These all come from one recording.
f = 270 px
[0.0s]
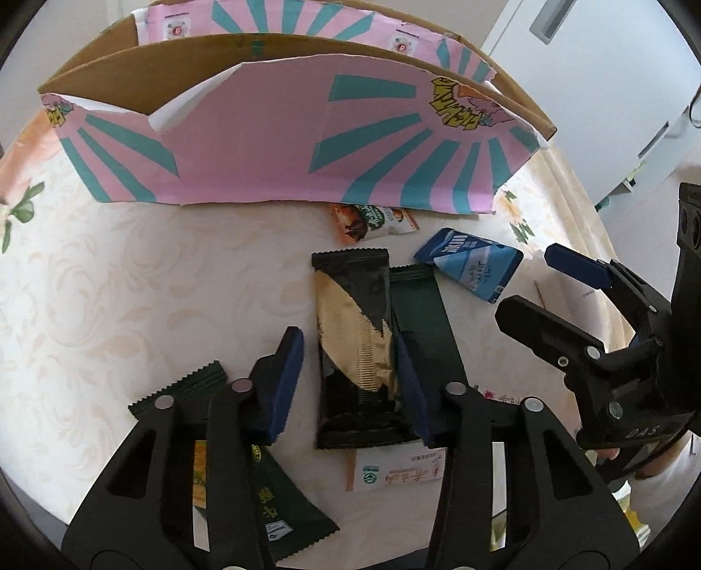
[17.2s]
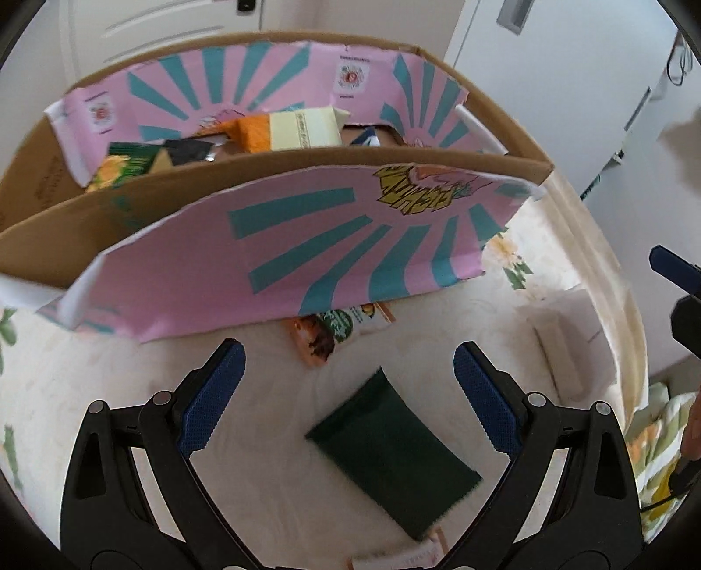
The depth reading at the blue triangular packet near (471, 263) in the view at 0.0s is 14.7 centimeters.
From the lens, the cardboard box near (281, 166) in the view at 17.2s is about 6.4 centimeters away.
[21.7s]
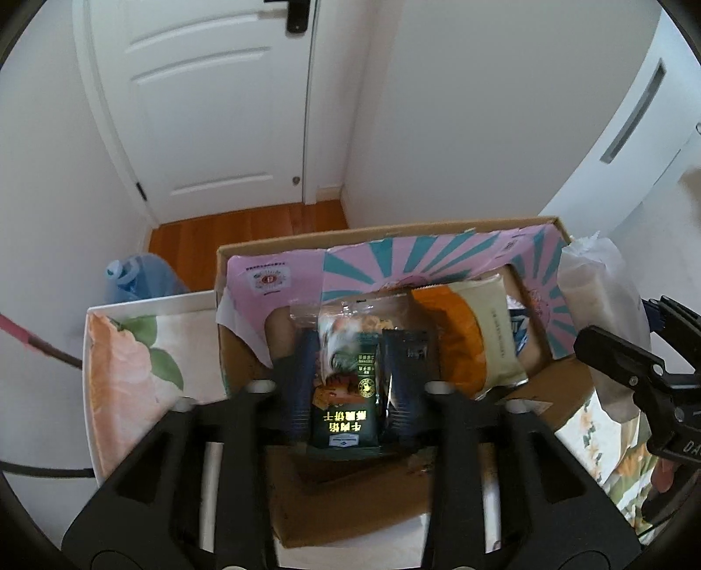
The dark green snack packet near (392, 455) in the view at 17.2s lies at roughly 10.9 centimeters from the camera.
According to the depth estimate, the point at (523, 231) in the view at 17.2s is 22.8 centimeters from the camera.
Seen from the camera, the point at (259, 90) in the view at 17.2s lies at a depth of 17.2 centimeters.
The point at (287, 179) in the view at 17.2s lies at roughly 6.7 centimeters from the camera.
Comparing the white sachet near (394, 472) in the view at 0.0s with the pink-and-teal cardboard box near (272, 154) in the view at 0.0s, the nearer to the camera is the white sachet.
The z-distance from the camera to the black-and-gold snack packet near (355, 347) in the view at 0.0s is 11.4 centimeters.
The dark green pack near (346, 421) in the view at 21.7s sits 15.9 centimeters from the camera.
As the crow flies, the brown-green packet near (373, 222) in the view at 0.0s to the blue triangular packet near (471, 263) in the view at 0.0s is 6.4 centimeters.
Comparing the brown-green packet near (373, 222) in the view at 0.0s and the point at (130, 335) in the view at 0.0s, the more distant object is the brown-green packet near (373, 222) in the view at 0.0s.
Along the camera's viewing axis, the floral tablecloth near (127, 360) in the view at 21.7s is 18.3 centimeters out.
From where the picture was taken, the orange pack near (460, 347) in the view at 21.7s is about 20.1 centimeters away.
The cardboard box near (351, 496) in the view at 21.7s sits 12.9 centimeters from the camera.
